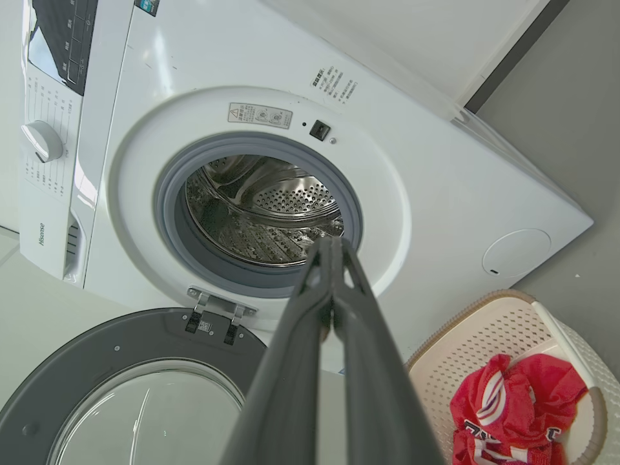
sensor-to-surface at (552, 177) distance: 63 centimetres
camera depth of the surface at (287, 25): 35 centimetres
real distance the surface at (148, 354) to the door at (110, 381): 6 centimetres
estimated 3D distance, the surface at (195, 77) to the surface at (473, 448): 64 centimetres
depth at the door at (110, 381): 52 centimetres
depth of the surface at (473, 448): 46 centimetres
Distance (the surface at (221, 428), the surface at (552, 177)): 79 centimetres
the surface at (314, 162) camera distance: 47 centimetres
